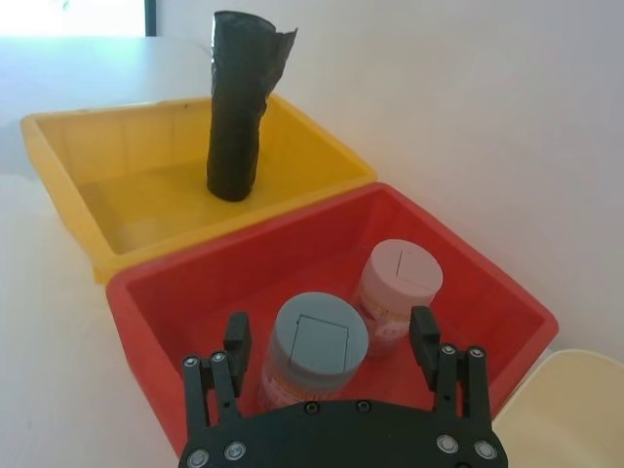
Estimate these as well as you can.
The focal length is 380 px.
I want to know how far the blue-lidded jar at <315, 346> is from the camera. 7.3 in.
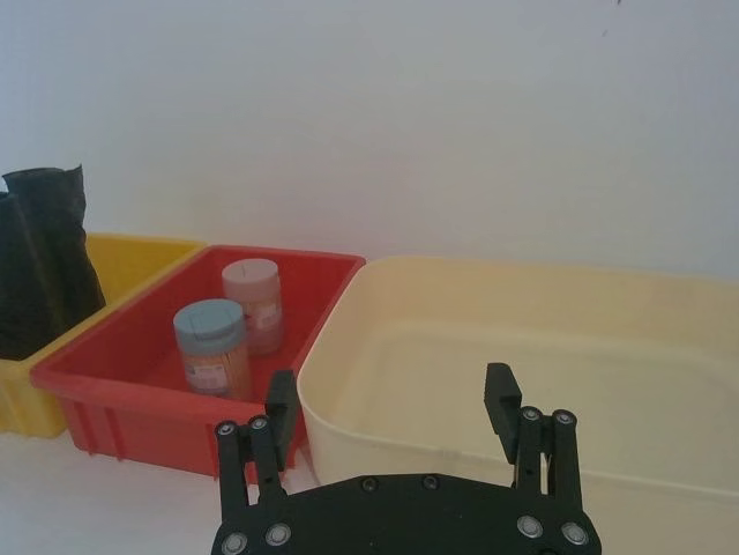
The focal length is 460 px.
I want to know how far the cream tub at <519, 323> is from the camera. 17.4 in.
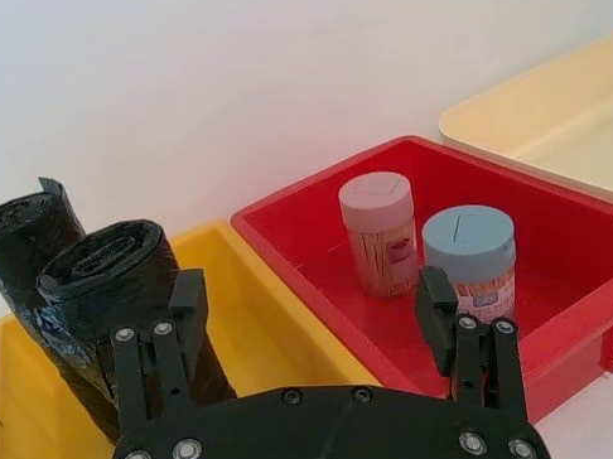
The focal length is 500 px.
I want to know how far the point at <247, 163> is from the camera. 17.5 in.
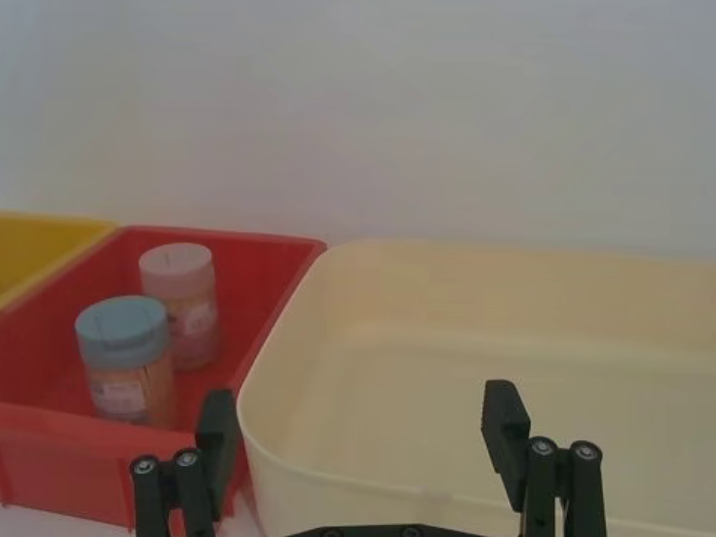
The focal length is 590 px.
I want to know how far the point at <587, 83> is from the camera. 16.7 in.
